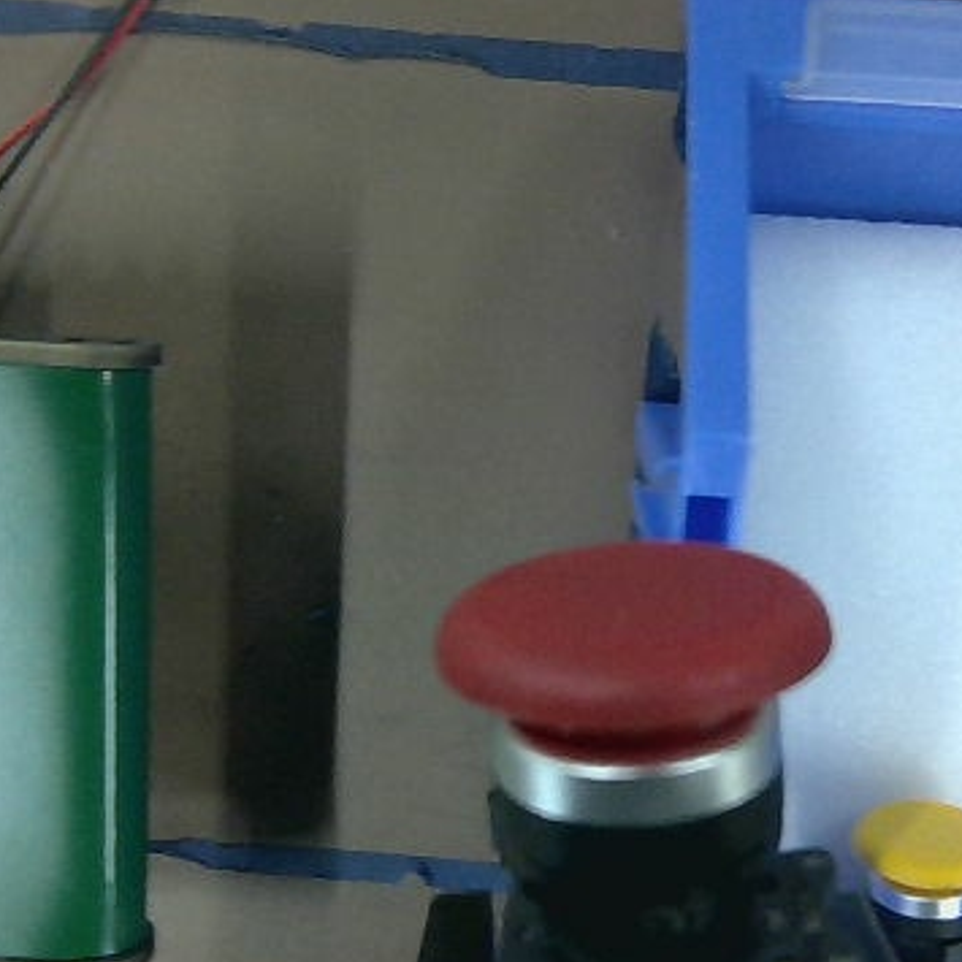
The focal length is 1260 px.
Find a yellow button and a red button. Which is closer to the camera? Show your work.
Yellow button: at (930, 846), depth ≈ 32.4 cm
Red button: at (630, 638), depth ≈ 12.9 cm
Comparison: 12.9 < 32.4
Closer: red button
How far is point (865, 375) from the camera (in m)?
0.327
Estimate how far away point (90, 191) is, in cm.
35.0
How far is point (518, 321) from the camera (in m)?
0.355
